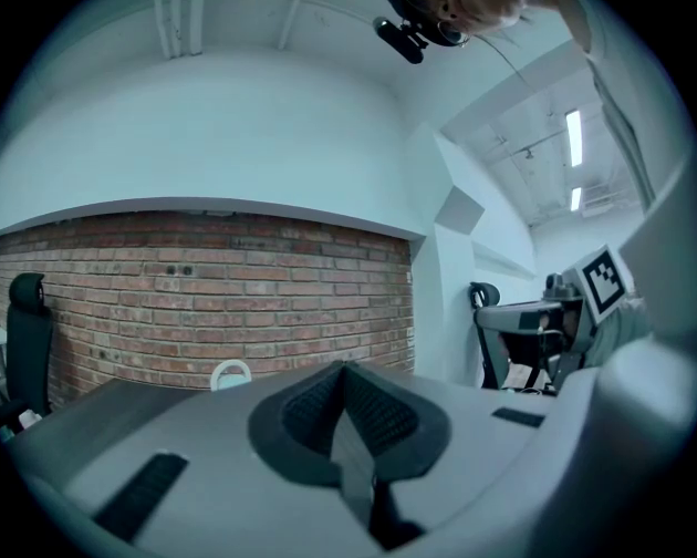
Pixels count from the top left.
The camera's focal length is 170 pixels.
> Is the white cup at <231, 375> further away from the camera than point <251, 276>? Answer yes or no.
No.
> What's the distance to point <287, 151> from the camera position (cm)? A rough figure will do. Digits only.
54
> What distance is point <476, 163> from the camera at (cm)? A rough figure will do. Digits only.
162
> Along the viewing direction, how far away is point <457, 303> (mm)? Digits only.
783
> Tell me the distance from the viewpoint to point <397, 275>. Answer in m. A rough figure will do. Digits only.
0.88
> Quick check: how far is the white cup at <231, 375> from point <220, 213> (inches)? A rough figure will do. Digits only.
23
